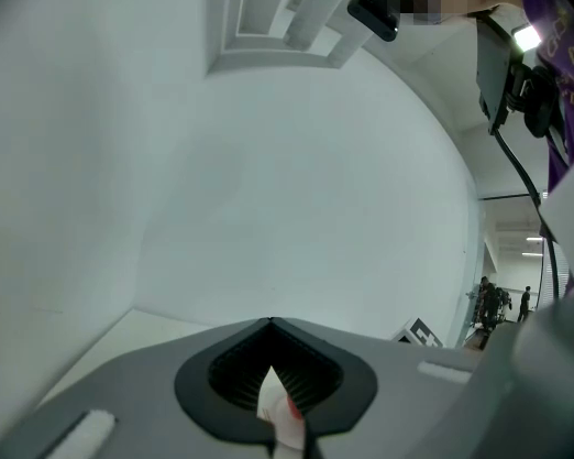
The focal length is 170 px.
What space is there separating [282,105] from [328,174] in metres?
0.310

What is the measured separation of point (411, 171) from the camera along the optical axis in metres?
0.799

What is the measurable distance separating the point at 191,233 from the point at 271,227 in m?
0.231

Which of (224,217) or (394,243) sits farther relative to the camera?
(394,243)

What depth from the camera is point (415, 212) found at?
0.783 metres

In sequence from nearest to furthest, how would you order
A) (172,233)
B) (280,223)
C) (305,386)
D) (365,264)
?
(305,386)
(172,233)
(280,223)
(365,264)

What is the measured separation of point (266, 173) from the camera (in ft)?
1.657

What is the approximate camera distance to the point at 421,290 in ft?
2.615

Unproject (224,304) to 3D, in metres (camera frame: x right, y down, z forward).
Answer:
(-0.182, 0.220, 0.439)

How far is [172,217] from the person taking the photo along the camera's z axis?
1.315ft

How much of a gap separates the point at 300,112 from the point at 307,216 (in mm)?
399

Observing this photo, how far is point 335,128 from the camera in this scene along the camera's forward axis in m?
0.618

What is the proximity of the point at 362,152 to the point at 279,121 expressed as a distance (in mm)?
372

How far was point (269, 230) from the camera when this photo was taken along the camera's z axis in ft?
1.639

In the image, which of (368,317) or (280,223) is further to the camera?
(368,317)

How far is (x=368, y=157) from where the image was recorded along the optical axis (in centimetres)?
67.2

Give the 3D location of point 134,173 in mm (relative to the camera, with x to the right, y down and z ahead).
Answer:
(-431, -170, 357)

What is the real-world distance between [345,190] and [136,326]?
783mm

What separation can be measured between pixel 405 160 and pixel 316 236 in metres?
0.719

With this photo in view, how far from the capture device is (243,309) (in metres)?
0.457

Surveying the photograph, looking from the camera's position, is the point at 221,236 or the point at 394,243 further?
the point at 394,243

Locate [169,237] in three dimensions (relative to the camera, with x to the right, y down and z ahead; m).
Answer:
(-0.323, 0.018, 0.396)

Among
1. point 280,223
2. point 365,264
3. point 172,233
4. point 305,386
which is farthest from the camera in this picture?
point 365,264
